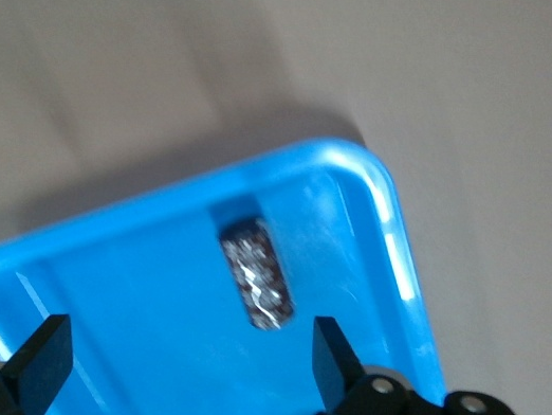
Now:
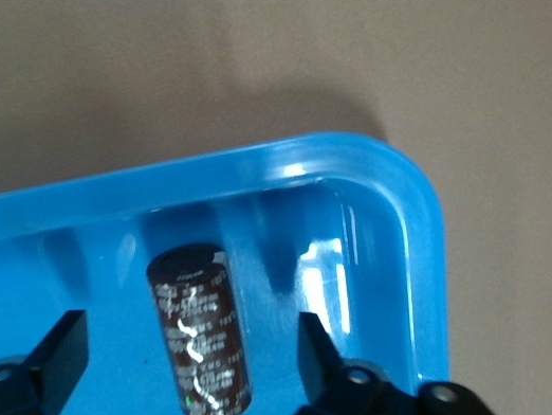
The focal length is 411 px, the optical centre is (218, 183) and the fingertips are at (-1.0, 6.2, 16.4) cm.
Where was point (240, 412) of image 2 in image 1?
[287, 320]
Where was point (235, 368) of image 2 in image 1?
[281, 293]
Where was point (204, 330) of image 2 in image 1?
[257, 268]
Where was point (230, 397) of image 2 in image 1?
[279, 311]
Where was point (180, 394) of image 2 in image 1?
[247, 310]
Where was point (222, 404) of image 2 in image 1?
[275, 316]
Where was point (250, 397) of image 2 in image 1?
[293, 311]
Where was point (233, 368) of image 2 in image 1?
[280, 293]
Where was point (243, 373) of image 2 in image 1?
[286, 294]
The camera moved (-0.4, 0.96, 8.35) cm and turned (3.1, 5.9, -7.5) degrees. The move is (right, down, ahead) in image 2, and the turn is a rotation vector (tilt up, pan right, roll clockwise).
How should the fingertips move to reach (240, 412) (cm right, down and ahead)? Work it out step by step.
Same point in image 1: (287, 320)
Lens distortion: small
Corrected for the turn = (287, 320) rotated by (-3.1, -5.9, 7.5) degrees = (225, 349)
Disparity in y = 349 - 412 = -63 px
Pixels from centre = 349 - 183 = 166 px
Depth = (focal length × move down - pixels from centre × move ahead) / disparity = (411 × 0.96 - 166 × 8.35) / (-63) = (394.56 - 1386.1) / (-63) = -991.54 / (-63) = 15.7 cm
Right of the camera = (x - centre x) × depth / focal length = (240 - 218) × 15.7 / 411 = 0.8 cm
Down from the camera = (y - centre y) × depth / focal length = (412 - 183) × 15.7 / 411 = 8.7 cm
Offset = (right, down, depth) - fingertips = (0.8, 8.7, 15.7) - (-1.0, 6.2, 16.4) = (1.8, 2.5, -0.7) cm
Between the fingers? no
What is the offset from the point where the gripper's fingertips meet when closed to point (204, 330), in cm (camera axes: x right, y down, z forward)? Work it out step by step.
Same point in image 1: (257, 268)
Lens distortion: small
Corrected for the turn = (257, 268) rotated by (-3.1, -5.9, 7.5) degrees = (202, 293)
Disparity in y = 293 - 330 = -37 px
Pixels from centre = 293 - 183 = 110 px
Depth = (focal length × move down - pixels from centre × move ahead) / disparity = (411 × 0.96 - 110 × 8.35) / (-37) = (394.56 - 918.5) / (-37) = -523.94 / (-37) = 14.2 cm
Right of the camera = (x - centre x) × depth / focal length = (204 - 218) × 14.2 / 411 = -0.5 cm
Down from the camera = (y - centre y) × depth / focal length = (330 - 183) × 14.2 / 411 = 5.1 cm
Offset = (right, down, depth) - fingertips = (-0.5, 5.1, 14.2) - (-1.0, 6.2, 16.4) = (0.5, -1.1, -2.2) cm
Between the fingers? maybe
